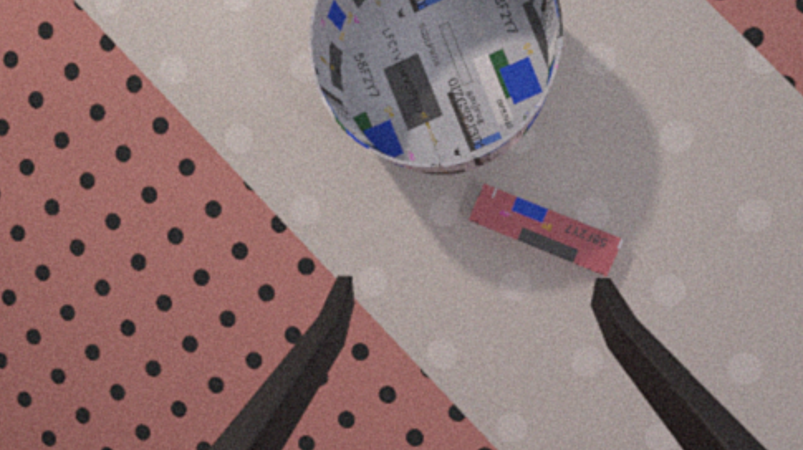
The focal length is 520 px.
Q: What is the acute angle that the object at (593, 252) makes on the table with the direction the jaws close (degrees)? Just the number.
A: 22
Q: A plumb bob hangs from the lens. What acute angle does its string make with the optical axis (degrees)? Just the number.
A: 11
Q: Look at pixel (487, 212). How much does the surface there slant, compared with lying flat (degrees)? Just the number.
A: 0
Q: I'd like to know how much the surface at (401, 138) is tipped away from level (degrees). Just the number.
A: 0
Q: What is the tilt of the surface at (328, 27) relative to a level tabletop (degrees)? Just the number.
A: 89
